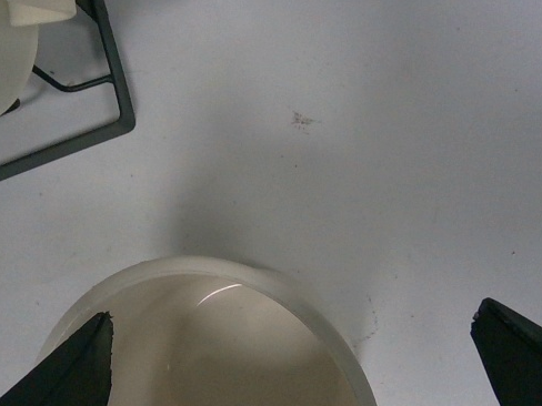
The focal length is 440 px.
### camera to pixel 495,88 distance pls
20 cm

### Could you estimate how far pixel 239,182 is from the camera?
20 cm

### Next, the distance between pixel 425,84 and pixel 495,88.
3 cm

### Let me know whether pixel 425,84 is farther from the camera than 32 cm.
no

